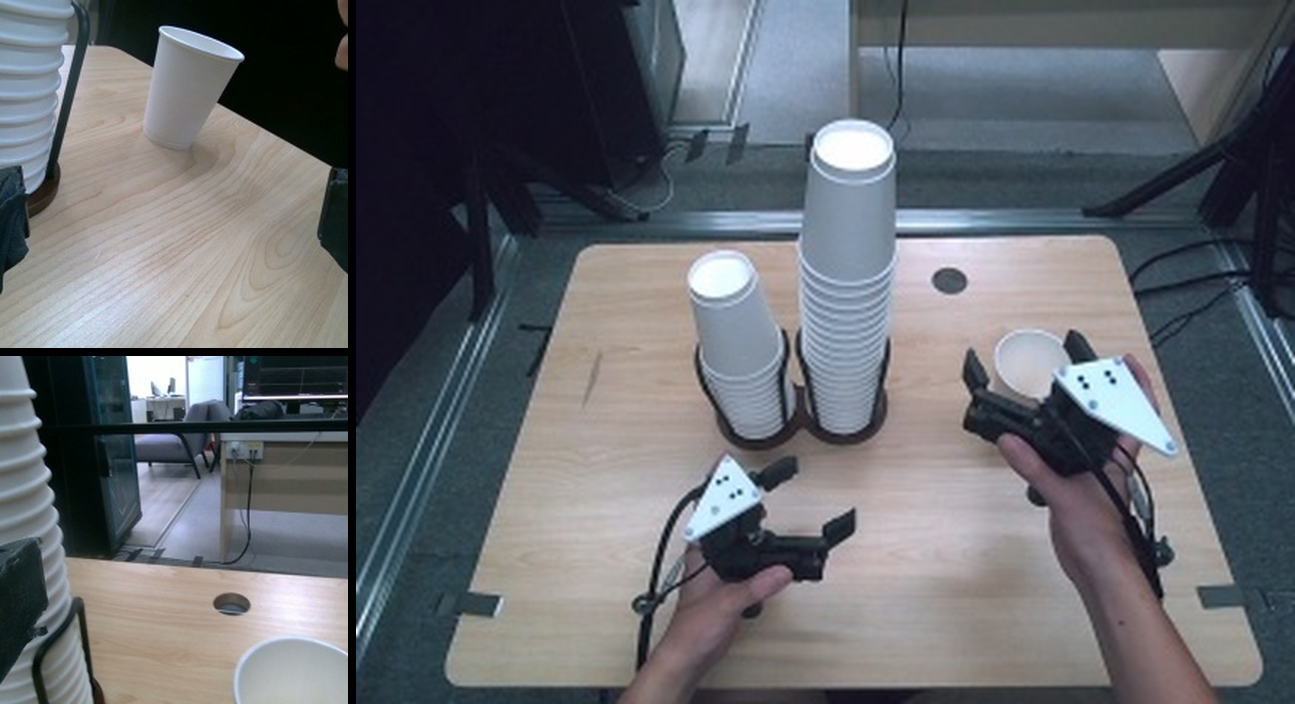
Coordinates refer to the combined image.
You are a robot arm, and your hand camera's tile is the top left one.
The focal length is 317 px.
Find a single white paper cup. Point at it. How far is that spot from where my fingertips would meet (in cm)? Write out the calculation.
Where the fingertips would meet: at (168, 195), depth ≈ 11.4 cm
Single white paper cup: at (190, 88), depth ≈ 30.1 cm
Ahead = object depth − fingertip depth = 30.1 − 11.4 = 18.7 cm
Right of the fingertips ≈ 3.7 cm
Down from the fingertips ≈ -9.0 cm
Straight-line distance = √(ahead² + right² + down²) = √(18.7² + 3.7² + (-9.0)²) = 21.1 cm
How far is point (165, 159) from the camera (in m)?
0.33
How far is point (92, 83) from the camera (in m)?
0.45
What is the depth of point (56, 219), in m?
0.22
